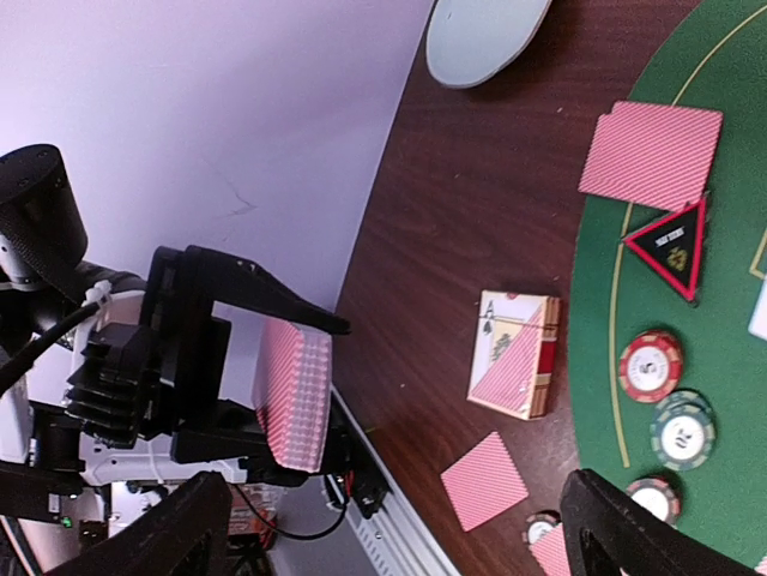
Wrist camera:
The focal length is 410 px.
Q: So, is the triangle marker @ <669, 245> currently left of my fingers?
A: No
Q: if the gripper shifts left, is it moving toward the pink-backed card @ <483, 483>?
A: No
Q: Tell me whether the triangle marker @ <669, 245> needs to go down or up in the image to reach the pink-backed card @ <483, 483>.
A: down
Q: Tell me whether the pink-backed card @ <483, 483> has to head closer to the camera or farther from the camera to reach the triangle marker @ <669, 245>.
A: closer
